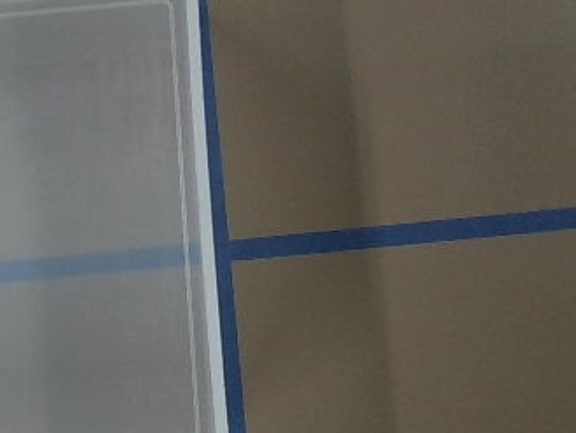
Q1. I want to know how far the surface at (379, 334) is from the camera.
A1. ~37.0 centimetres

Q2. Straight-line distance, the surface at (114, 283) to the surface at (123, 68)?
A2. ~10.2 centimetres

Q3. Tell me how far into the scene the surface at (123, 68) sits, measured from the camera.
A3. ~38.4 centimetres

Q4. Is the surface at (114, 283) more than 20 centimetres from where the picture was taken?
A4. yes

Q5. The surface at (27, 13) — depth?
A5. ~38.6 centimetres

Q6. Measure the straight-line distance from the surface at (27, 13) to the surface at (391, 88).
A6. ~17.6 centimetres

Q7. Camera-to-surface at (391, 88) range?
A7. ~38.8 centimetres

Q8. What's the depth to the surface at (358, 75)?
A8. ~38.9 centimetres

